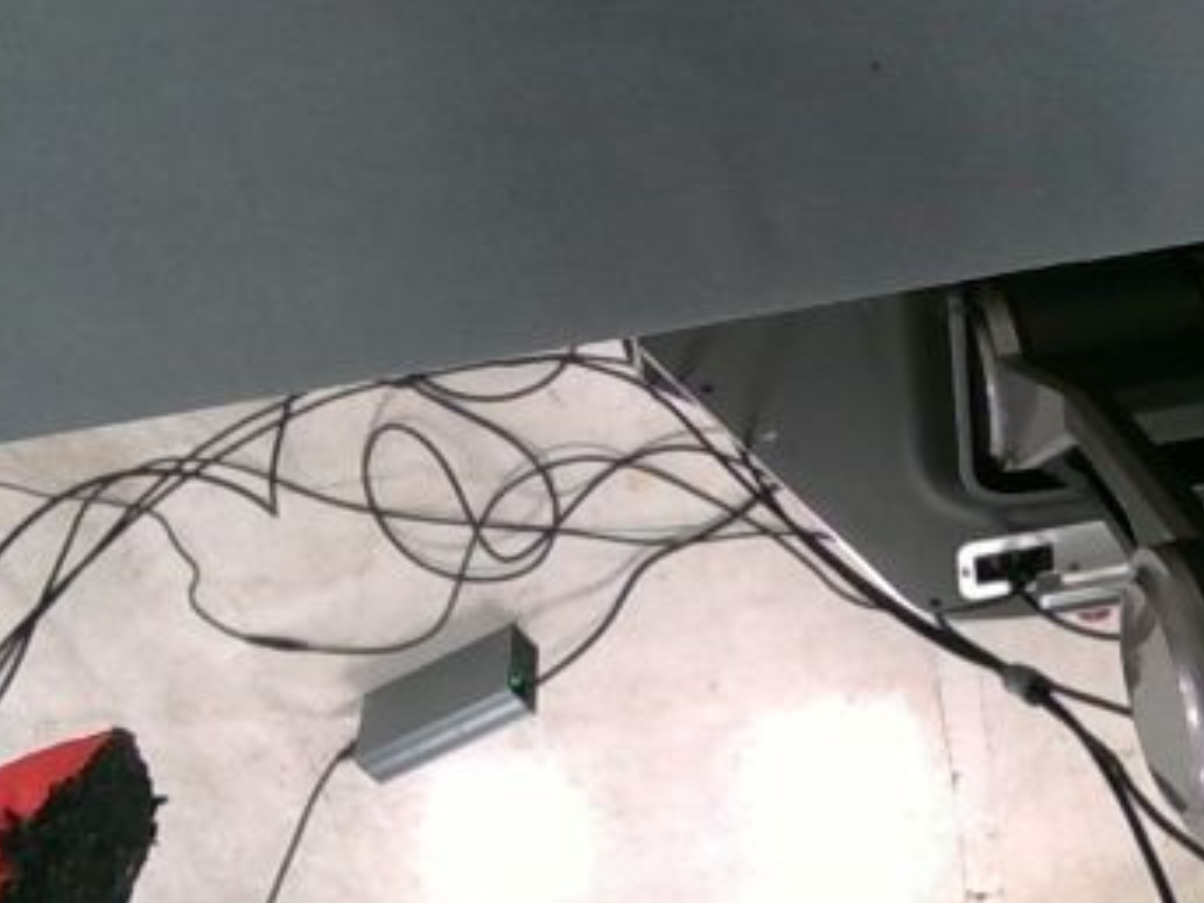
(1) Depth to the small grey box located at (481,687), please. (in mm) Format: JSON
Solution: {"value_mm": 1302}
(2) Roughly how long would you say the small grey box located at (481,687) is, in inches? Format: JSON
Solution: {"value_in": 7.9}
